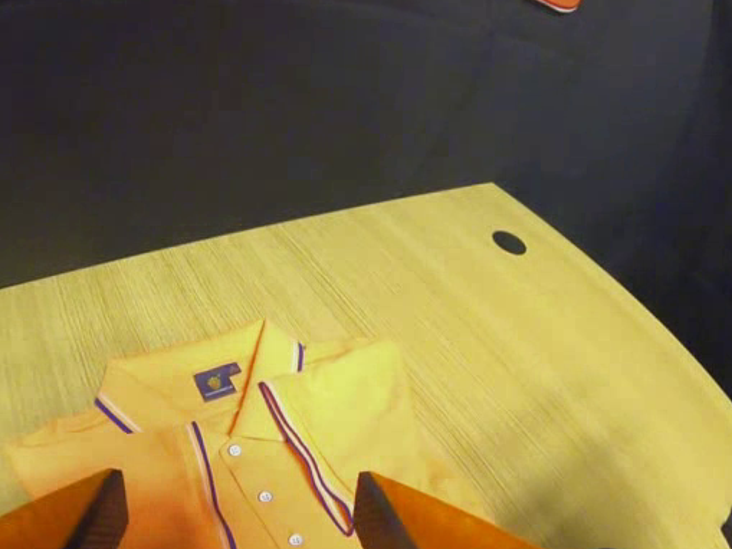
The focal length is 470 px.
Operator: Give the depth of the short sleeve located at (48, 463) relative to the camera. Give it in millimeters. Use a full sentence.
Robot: The scene depth at the short sleeve located at (48, 463) is 254 millimeters.
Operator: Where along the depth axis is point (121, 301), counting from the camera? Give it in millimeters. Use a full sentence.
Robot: Relative to the camera, point (121, 301) sits at a depth of 405 millimeters.
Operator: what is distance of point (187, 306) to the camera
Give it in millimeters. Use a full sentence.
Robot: Point (187, 306) sits 424 millimeters from the camera.
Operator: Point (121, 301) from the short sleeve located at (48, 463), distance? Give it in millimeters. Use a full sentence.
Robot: As the crow flies, point (121, 301) to the short sleeve located at (48, 463) is 203 millimeters.
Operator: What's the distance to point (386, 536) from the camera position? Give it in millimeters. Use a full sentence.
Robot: The scene depth at point (386, 536) is 114 millimeters.
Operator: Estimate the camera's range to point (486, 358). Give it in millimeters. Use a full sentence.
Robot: In camera coordinates, point (486, 358) has a depth of 479 millimeters.
